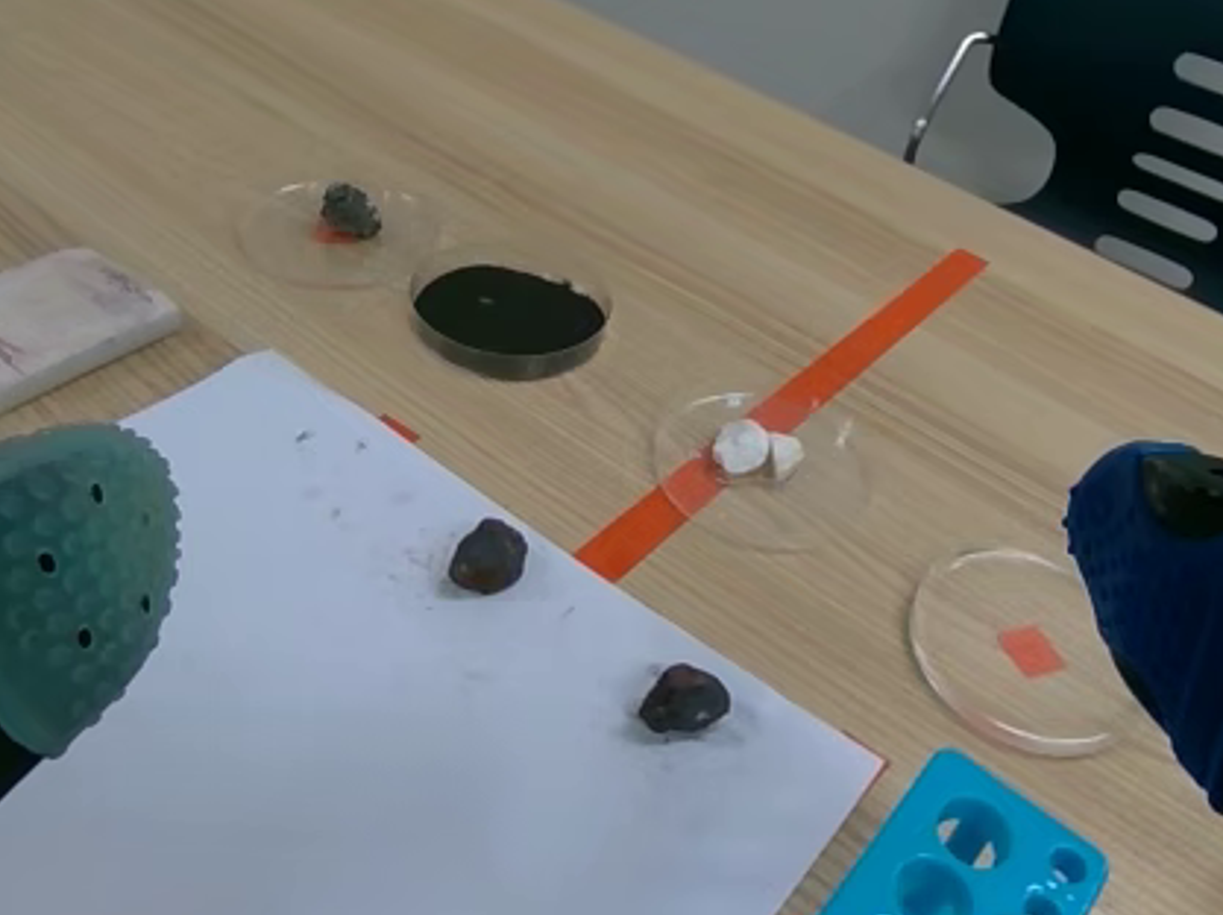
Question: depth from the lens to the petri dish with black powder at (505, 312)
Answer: 20.5 inches

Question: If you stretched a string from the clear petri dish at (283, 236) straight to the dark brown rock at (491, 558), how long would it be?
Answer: 9.2 inches

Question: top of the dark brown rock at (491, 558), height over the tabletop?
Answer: 0.7 inches

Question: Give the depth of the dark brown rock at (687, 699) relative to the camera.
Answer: 14.4 inches

